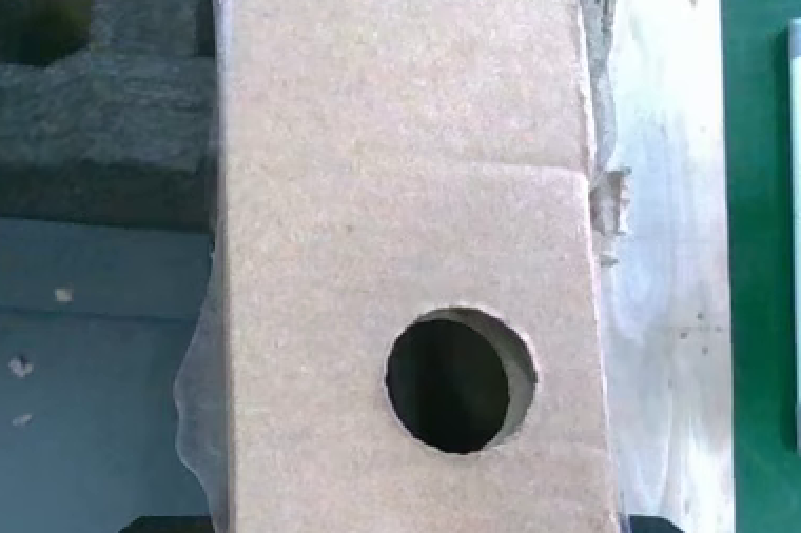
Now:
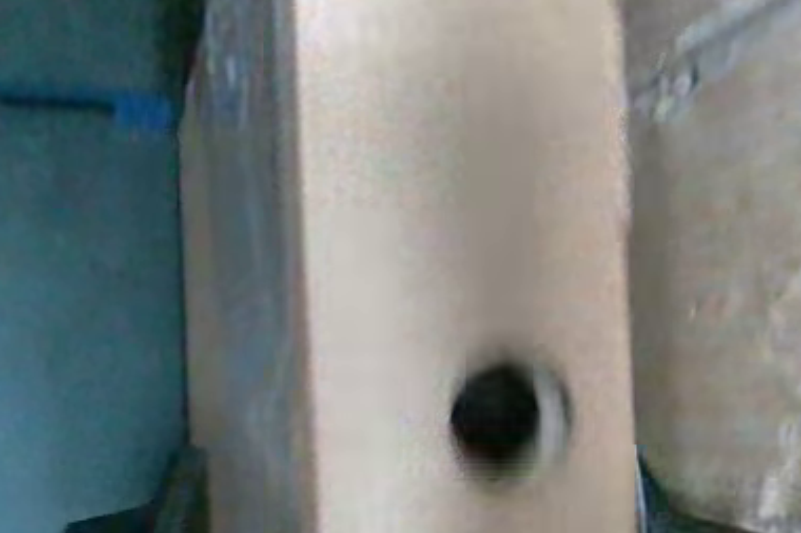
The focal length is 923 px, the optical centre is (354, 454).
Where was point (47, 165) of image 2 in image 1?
[149, 354]
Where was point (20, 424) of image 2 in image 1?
[119, 500]
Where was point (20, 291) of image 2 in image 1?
[127, 424]
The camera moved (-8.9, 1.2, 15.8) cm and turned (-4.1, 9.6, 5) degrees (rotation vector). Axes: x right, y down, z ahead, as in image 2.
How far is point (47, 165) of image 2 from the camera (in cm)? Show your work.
Match in image 1: (149, 354)
Lens distortion: small
Without the rotation = (149, 354) rotated by (4.1, -9.6, -5) degrees = (-36, 306)
Shift in y = 306 - 165 = 141 px
Pixels from centre = 306 - 454 = -148 px
Depth = (focal length * move down - pixels from centre * move ahead) / shift = (923 * 1.2 - (-148) * 15.8) / 141 = (1107.6 - (-2338.4)) / 141 = 3446 / 141 = 24.4 cm
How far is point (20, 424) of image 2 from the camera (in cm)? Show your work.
Match in image 1: (119, 500)
Lens distortion: small
Without the rotation = (119, 500) rotated by (4.1, -9.6, -5) degrees = (-52, 463)
Shift in x = -52 - 20 = -72 px
Pixels from centre = -52 - 354 = -406 px
Depth = (focal length * move right - pixels from centre * move ahead) / shift = (923 * (-8.9) - (-406) * 15.8) / (-72) = (-8214.7 - (-6414.8)) / (-72) = -1799.9 / (-72) = 25.0 cm
